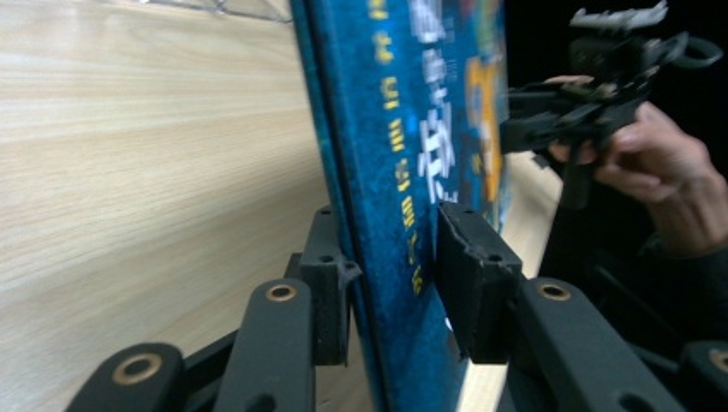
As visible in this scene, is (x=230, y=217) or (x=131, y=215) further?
(x=230, y=217)

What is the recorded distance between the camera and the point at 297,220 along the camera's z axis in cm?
17.5

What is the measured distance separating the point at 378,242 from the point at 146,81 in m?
0.166

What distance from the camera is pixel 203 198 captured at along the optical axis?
152mm

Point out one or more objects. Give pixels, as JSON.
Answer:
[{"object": "book", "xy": [387, 129]}]

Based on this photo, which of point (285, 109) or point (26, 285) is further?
point (285, 109)

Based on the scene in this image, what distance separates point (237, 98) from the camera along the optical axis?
212 mm

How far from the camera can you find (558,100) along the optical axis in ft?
1.001

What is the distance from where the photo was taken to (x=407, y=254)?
0.283ft

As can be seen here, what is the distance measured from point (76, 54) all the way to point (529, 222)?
334 millimetres

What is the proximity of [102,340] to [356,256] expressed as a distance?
0.079 metres

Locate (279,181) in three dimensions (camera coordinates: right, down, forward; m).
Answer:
(-0.042, -0.013, 0.185)

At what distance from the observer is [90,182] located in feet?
0.425

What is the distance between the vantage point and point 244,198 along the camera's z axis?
0.542 ft

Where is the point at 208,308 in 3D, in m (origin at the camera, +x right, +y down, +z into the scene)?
(-0.052, 0.034, 0.123)

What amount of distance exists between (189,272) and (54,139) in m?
0.069

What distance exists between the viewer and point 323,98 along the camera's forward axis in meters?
0.065

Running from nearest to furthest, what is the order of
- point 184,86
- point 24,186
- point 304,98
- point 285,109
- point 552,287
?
point 552,287, point 24,186, point 184,86, point 285,109, point 304,98
